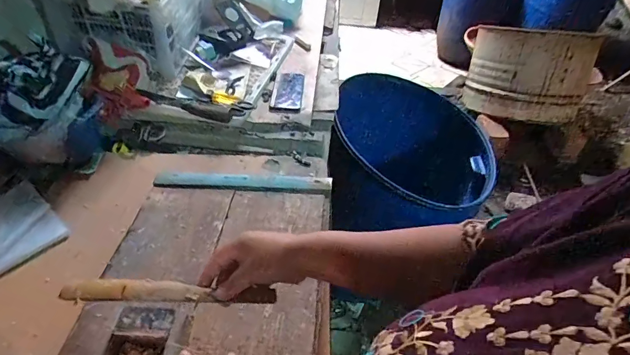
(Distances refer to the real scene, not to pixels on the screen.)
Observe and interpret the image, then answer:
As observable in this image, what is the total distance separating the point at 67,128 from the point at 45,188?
0.122 meters

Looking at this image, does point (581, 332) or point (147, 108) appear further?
point (147, 108)

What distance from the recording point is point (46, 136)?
2.380 ft

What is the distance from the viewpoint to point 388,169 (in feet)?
4.442

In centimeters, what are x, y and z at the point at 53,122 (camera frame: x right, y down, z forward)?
(-49.6, -10.5, 72.3)

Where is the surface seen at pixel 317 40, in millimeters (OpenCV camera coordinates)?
(10, -455, 1267)

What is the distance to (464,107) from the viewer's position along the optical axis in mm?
2106

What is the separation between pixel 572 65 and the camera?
66.00 inches

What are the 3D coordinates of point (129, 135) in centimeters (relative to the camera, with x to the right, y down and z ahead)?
(-41.4, -9.5, 85.1)

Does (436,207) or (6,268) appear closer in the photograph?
(6,268)

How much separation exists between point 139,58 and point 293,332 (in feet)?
2.587

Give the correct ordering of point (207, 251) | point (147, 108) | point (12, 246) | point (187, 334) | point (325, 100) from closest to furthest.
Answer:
point (187, 334) → point (207, 251) → point (12, 246) → point (147, 108) → point (325, 100)

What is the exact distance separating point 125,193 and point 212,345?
15.61 inches

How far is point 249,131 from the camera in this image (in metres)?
0.855

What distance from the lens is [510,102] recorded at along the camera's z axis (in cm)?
181.3

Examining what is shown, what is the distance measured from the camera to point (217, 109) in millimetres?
852

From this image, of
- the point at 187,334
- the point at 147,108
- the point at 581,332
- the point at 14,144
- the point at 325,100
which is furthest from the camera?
the point at 325,100

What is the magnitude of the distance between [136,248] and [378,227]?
604 mm

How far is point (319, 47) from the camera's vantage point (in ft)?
4.052

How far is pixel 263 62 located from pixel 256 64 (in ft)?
0.065

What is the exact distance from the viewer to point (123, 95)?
86.4cm

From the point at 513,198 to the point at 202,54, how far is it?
152.9cm

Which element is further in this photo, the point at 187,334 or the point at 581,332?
the point at 187,334
